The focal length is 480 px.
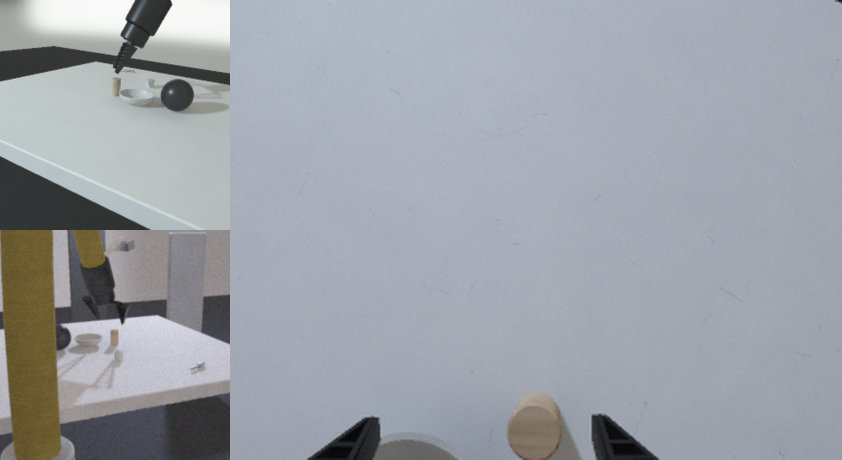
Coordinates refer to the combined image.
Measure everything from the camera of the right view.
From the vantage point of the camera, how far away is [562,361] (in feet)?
0.78

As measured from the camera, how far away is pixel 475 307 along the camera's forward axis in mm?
244

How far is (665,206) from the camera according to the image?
252 millimetres

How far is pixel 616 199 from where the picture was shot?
0.25m

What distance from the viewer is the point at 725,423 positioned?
0.23 meters

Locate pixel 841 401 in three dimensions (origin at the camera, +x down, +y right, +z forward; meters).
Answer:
(0.078, 0.140, 0.229)

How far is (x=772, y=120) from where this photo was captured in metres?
0.26

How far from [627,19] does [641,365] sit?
0.639ft

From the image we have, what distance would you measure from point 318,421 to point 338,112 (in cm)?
16.6

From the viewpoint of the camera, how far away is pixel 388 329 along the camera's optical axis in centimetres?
24.3

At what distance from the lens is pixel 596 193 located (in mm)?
255

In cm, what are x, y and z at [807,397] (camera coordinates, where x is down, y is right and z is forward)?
(7.7, 12.6, 22.9)

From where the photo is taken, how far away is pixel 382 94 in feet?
0.90

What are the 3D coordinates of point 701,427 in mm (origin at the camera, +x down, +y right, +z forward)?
(91, 77, 228)
